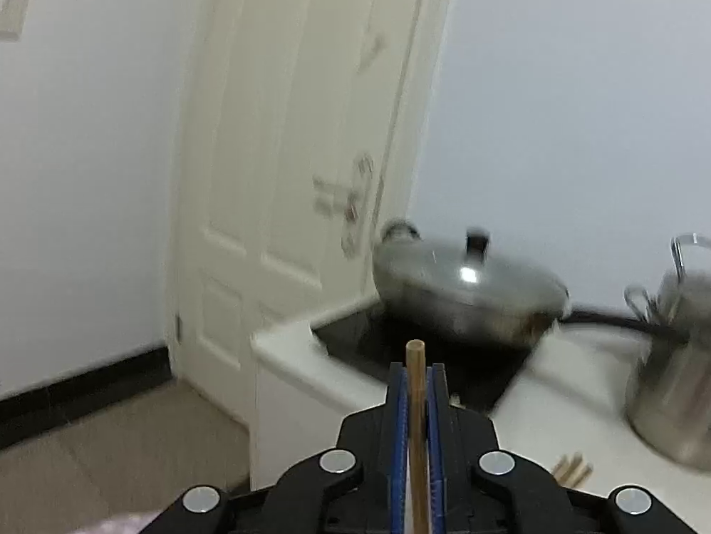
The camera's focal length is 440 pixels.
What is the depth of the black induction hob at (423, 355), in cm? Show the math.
Actual span ≈ 27.4 cm
Opposite edges: (323, 323), (510, 383)
Span in pixels = √((510 − 323)² + (383 − 323)²) = 196 px
Depth = focal length × actual span / span in pixels = 440 × 27.4 / 196 = 61.5 cm
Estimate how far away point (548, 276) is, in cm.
72.1
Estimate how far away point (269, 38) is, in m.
1.105
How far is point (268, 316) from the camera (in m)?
1.269
